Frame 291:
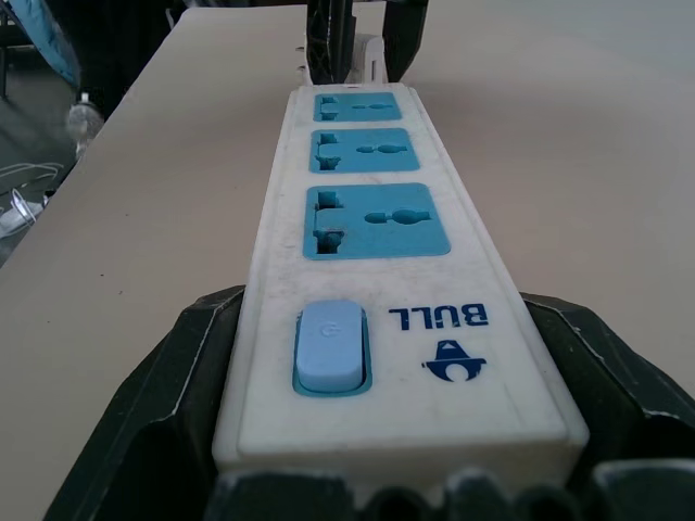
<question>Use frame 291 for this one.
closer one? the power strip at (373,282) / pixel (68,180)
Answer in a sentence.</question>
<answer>The power strip at (373,282) is closer to the camera.</answer>
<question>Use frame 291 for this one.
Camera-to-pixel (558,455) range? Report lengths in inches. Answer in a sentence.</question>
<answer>Its depth is about 2.4 inches.</answer>
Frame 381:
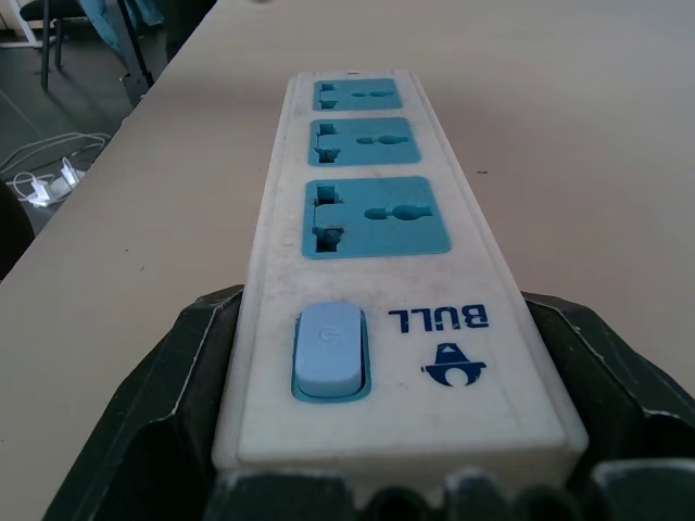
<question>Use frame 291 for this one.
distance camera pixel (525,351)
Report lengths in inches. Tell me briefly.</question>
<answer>Depth: 2.7 inches.</answer>
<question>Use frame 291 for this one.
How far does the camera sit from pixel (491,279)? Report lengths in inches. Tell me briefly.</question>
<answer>Looks like 3.3 inches.</answer>
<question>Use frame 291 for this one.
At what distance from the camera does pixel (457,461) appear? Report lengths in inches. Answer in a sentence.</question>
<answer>The camera is 2.4 inches from pixel (457,461).</answer>
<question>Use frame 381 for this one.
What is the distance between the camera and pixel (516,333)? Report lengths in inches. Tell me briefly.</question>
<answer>Somewhere near 2.9 inches.</answer>
